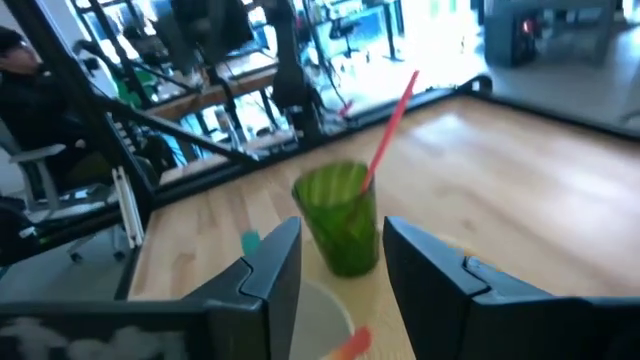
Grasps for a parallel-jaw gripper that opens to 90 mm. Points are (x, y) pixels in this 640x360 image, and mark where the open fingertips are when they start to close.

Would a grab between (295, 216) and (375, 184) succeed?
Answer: Yes

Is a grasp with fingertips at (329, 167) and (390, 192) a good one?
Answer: No

